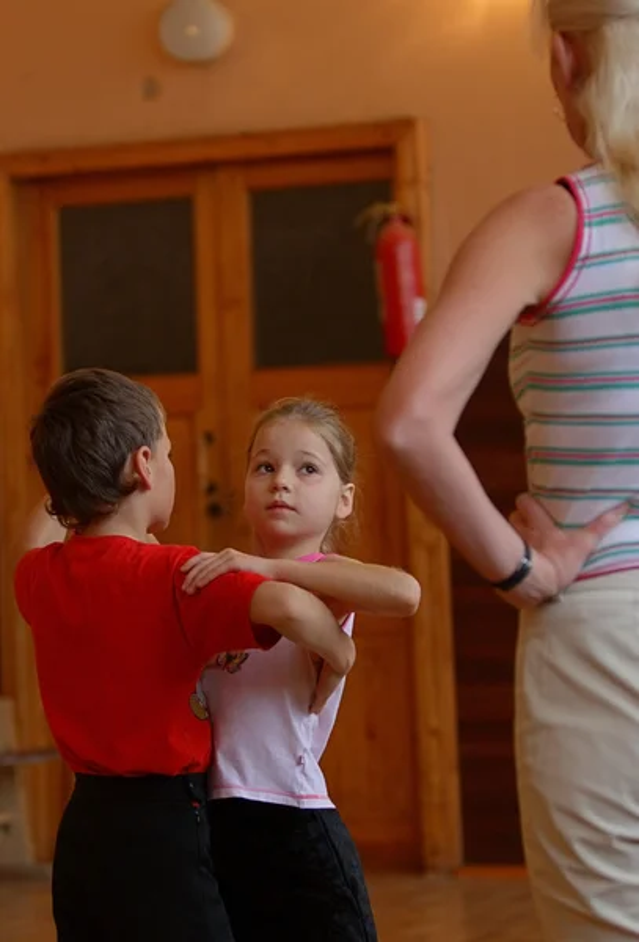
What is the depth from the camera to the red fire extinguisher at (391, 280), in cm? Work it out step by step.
Opposite edges: (368, 206), (401, 353)
Real size parallel to the image plane ≈ 37.9 cm
Size in the image = sqrt((401 - 368)^2 + (353 - 206)^2) = 151 px
Focal length ≈ 3080 px
Depth = focal length * real size / size in the image = 3080 * 37.9 / 151 = 773.1 cm
